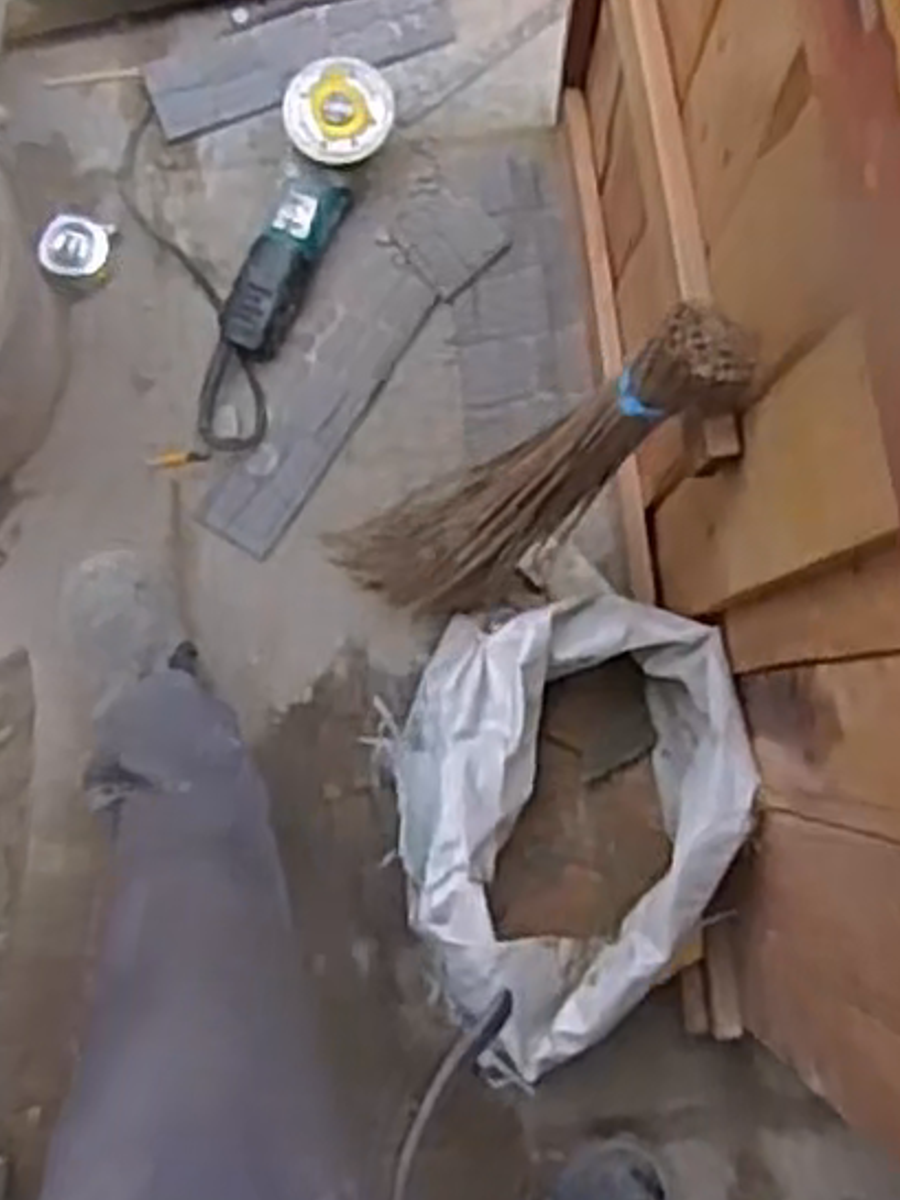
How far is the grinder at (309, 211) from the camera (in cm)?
136.5
